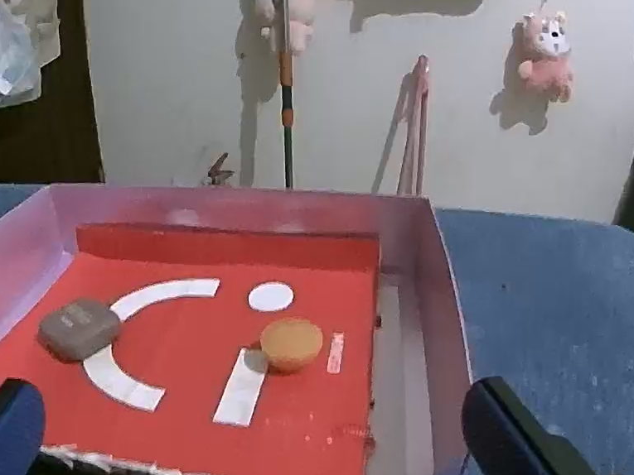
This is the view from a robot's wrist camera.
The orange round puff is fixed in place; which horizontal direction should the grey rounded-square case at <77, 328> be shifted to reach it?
right
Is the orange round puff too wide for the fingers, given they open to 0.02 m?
Yes
